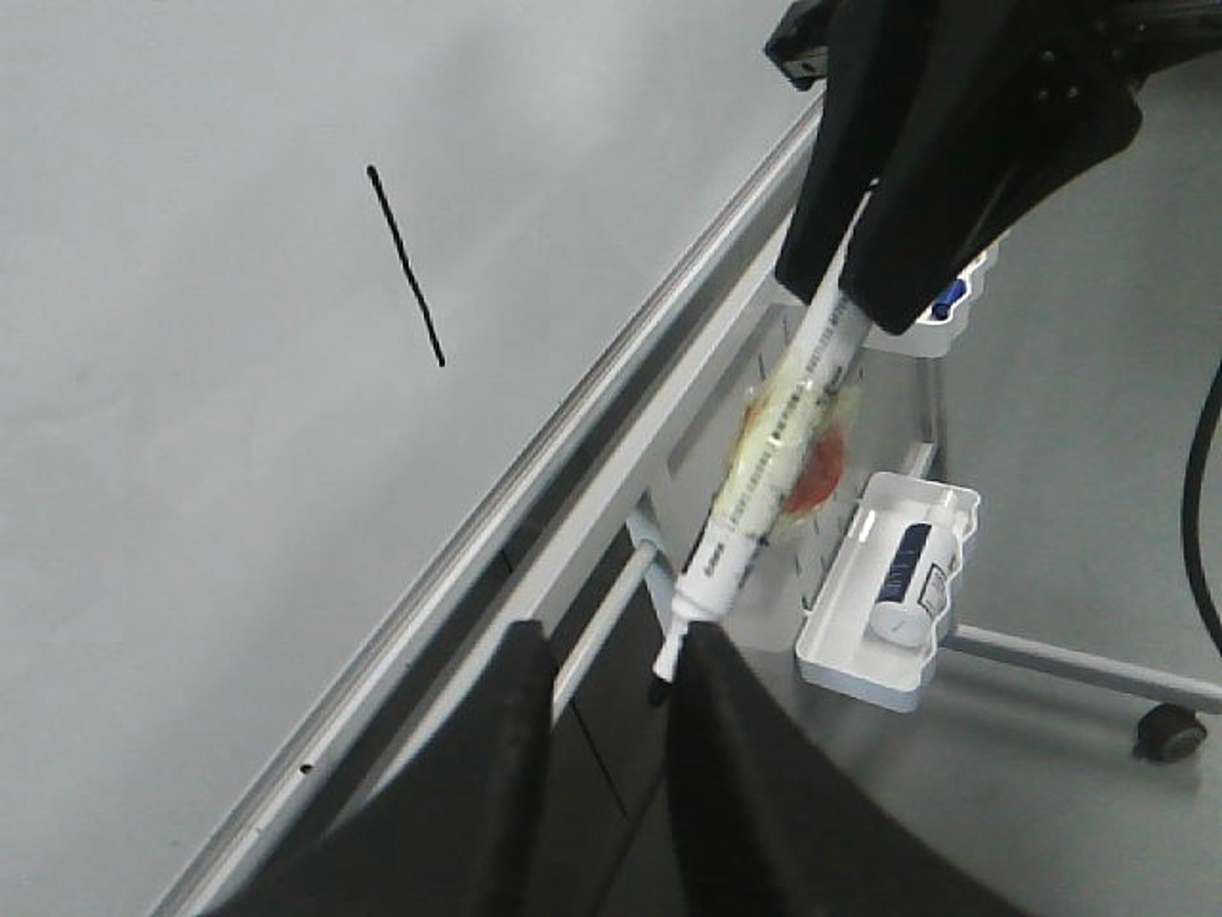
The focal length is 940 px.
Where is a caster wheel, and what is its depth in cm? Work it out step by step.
Position in the image: (1169, 730)
Edges: (1166, 763), (1175, 706)
Apparent span = sqrt((1175 - 1166)^2 + (763 - 706)^2) = 58 px
Physical span: about 5.9 cm
Distance from the camera = focal length * physical span / apparent span = 940 * 5.9 / 58 = 95.6 cm
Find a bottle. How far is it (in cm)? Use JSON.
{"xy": [890, 602], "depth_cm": 64.1}
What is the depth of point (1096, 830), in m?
0.955
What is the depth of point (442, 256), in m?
0.277
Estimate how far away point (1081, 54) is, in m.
0.197
